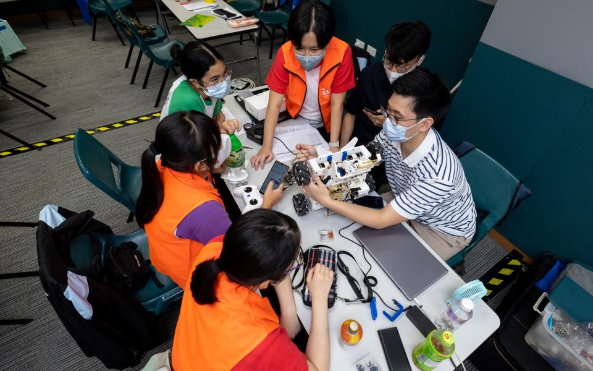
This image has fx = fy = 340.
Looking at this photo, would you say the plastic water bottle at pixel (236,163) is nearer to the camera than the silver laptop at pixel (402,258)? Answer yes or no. No
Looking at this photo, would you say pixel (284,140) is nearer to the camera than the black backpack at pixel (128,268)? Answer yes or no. No
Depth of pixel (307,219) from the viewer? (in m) 1.227m
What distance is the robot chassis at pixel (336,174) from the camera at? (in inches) 43.6in
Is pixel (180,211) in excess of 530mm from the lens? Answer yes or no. Yes
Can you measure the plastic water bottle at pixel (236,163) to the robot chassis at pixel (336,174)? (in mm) 406mm
